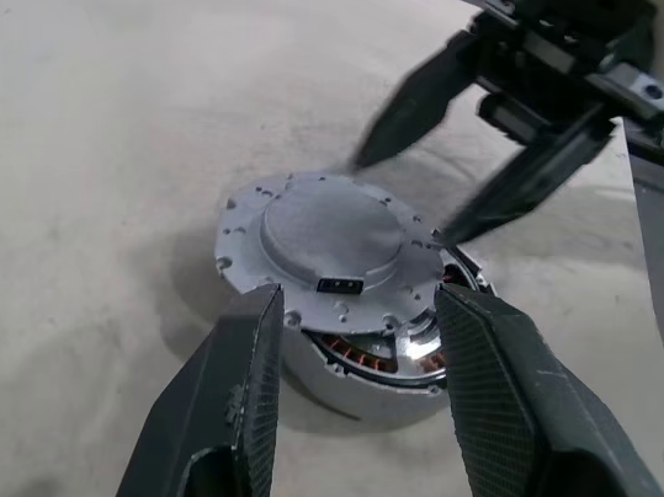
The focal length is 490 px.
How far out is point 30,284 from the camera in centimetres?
19.3

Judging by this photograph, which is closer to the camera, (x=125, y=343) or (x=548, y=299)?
(x=125, y=343)

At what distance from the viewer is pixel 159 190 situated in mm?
249

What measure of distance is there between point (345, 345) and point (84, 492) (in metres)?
0.096

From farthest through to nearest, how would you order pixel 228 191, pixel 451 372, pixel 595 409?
pixel 228 191
pixel 451 372
pixel 595 409

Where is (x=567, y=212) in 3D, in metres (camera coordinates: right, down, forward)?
(0.159, -0.024, 0.330)

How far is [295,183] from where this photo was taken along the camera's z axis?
207 millimetres

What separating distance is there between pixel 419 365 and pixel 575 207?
228 millimetres

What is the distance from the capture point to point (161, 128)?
0.286 m

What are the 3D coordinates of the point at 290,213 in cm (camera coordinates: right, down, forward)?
(-1.7, -1.4, 19.2)

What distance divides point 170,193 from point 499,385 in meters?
0.214

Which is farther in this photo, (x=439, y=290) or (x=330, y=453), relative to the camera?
(x=330, y=453)

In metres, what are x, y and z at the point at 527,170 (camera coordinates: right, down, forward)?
(0.065, -0.026, 0.162)

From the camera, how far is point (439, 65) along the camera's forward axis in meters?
0.193

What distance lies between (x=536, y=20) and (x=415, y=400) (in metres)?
0.138

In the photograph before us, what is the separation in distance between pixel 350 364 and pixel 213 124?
0.646 feet

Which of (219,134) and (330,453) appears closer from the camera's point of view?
(330,453)

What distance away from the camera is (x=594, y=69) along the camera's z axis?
15.9 centimetres

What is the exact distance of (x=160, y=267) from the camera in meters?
0.214

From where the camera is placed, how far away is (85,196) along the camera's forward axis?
234 mm

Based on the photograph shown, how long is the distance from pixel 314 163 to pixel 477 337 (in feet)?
0.752

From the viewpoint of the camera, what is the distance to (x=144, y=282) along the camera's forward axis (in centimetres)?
20.7

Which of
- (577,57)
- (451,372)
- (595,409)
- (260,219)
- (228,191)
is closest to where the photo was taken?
(595,409)
